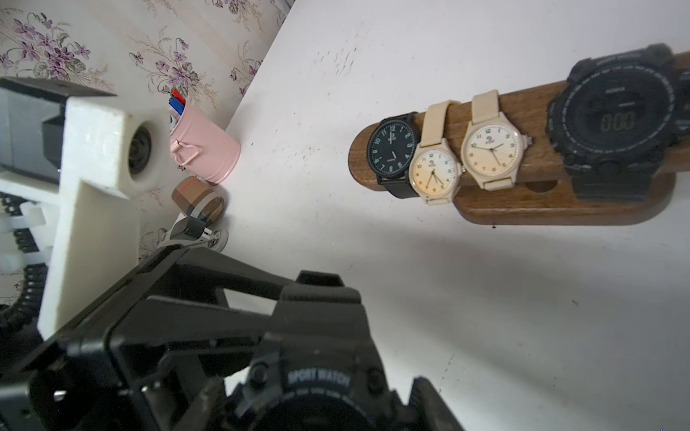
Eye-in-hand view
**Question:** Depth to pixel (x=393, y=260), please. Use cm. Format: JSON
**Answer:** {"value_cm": 30}

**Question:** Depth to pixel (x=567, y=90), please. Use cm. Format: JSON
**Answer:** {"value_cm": 17}

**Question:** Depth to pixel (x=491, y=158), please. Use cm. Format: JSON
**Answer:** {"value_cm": 19}

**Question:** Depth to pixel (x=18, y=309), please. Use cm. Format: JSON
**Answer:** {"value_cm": 12}

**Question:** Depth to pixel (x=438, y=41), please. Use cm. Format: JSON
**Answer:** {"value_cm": 40}

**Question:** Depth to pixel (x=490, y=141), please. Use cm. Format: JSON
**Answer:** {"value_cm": 19}

